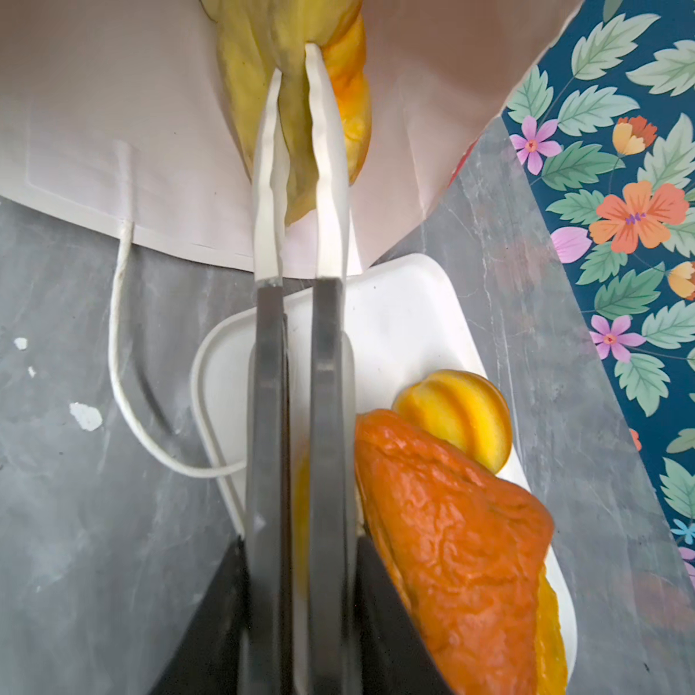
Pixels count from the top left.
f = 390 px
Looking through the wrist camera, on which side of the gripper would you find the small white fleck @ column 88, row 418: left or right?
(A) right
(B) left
B
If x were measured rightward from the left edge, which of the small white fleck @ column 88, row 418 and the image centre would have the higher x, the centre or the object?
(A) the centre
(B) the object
A
